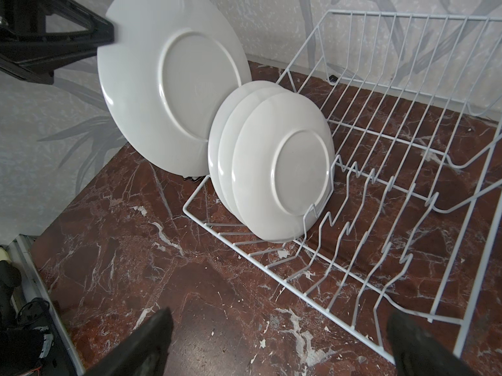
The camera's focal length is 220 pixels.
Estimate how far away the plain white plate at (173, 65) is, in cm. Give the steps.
Actual size ≈ 14.4 cm
Opposite edges: (102, 88), (236, 88)
Size in pixels = 236 - 102 = 134 px
Distance = focal length * actual size / size in pixels = 220 * 14.4 / 134 = 23.6 cm
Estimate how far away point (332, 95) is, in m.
0.488
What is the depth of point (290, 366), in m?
0.298
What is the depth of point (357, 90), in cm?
47.7
